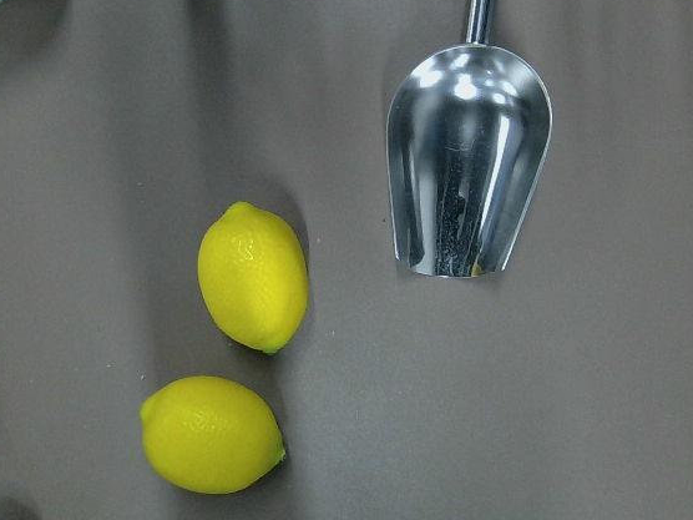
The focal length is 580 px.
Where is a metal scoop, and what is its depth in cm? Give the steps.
Pixel: (470, 158)
Opposite edges: (394, 99), (549, 99)
Size in the image = 549 − 394 = 155 px
Real size ≈ 9.0 cm
Depth = focal length × real size / size in the image = 580 × 9.0 / 155 = 33.7 cm
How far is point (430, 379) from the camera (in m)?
0.392
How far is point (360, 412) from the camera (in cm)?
39.4
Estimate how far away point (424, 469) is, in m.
0.396
